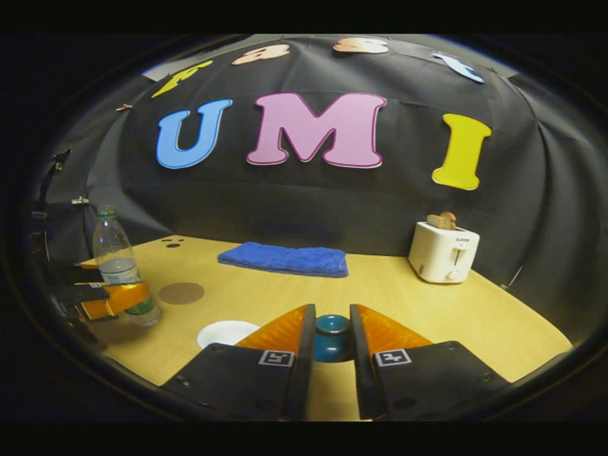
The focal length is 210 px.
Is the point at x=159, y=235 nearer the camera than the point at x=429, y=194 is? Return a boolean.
false

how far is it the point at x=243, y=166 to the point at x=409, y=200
Around 527 mm, point to point.

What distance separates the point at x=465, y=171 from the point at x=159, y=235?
1183 mm

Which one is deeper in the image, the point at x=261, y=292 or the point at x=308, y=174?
The point at x=308, y=174 is deeper.

